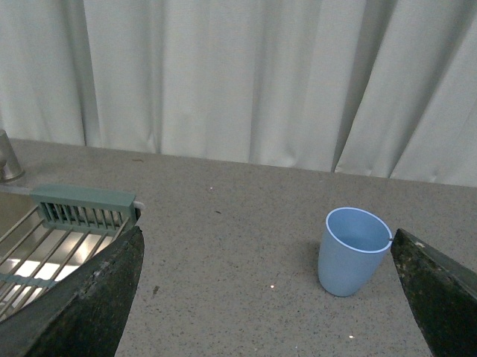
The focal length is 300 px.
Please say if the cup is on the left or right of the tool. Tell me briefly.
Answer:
Pretty sure it's right.
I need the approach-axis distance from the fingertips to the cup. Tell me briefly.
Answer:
About 233 millimeters along the axis.
